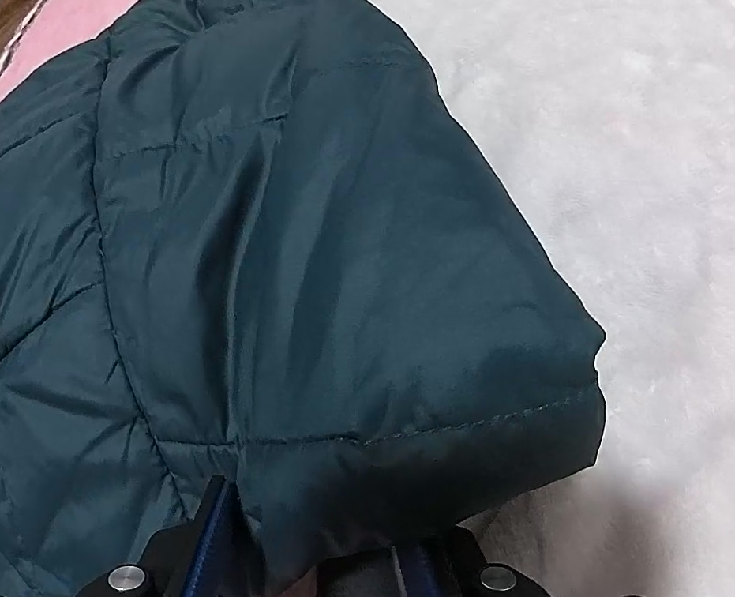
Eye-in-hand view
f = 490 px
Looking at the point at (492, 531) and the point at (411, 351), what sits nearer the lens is the point at (411, 351).
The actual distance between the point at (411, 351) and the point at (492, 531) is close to 0.069m.
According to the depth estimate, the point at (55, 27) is 0.399m from the camera.
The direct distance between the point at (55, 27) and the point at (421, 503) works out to 0.594m.
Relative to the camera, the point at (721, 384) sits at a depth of 0.118m.
